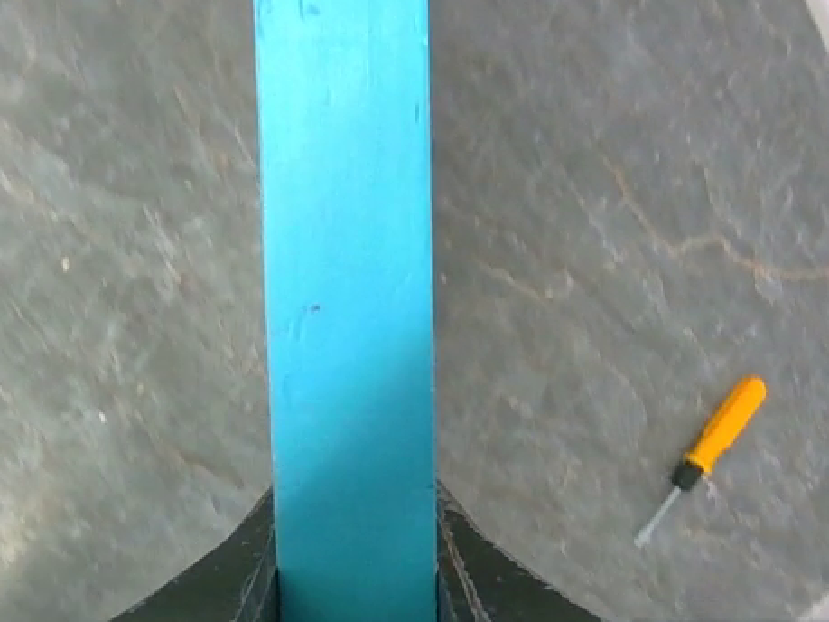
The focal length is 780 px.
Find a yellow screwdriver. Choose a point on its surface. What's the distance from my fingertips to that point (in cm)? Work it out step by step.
Where the fingertips would meet: at (359, 490), depth ≈ 15.0 cm
Yellow screwdriver: at (746, 395), depth ≈ 51.4 cm
Forward = object depth - fingertip depth = 51.4 - 15.0 = 36.4 cm
Right of the fingertips ≈ 25.2 cm
Down from the fingertips ≈ -2.2 cm
Total distance = √(forward² + right² + down²) = √(36.4² + 25.2² + (-2.2)²) = 44.3 cm
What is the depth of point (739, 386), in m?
0.52
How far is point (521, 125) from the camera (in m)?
0.46
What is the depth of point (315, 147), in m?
0.10
